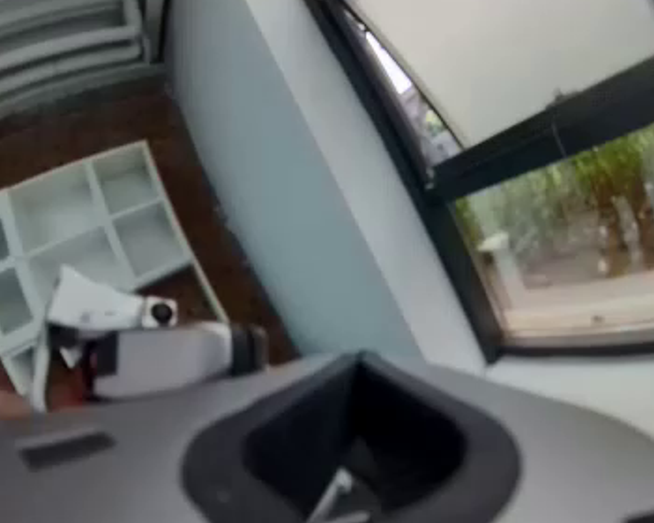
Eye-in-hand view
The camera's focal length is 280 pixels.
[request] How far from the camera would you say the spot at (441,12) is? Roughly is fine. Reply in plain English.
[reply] Seen from the camera, the spot at (441,12) lies at a depth of 0.64 m.
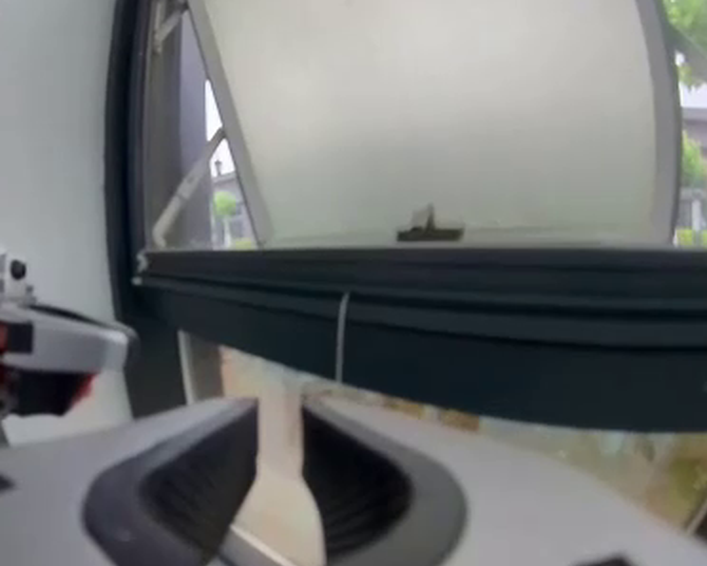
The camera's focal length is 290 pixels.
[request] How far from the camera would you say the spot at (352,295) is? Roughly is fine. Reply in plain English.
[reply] Seen from the camera, the spot at (352,295) lies at a depth of 0.24 m.
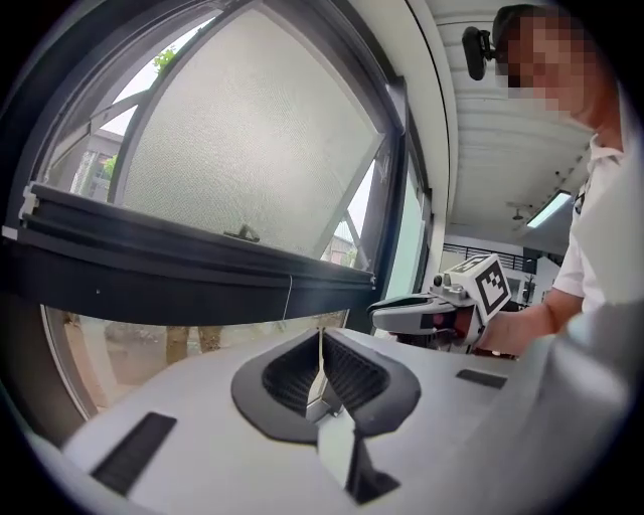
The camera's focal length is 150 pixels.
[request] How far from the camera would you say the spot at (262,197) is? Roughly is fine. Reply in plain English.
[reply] Seen from the camera, the spot at (262,197) lies at a depth of 0.48 m.
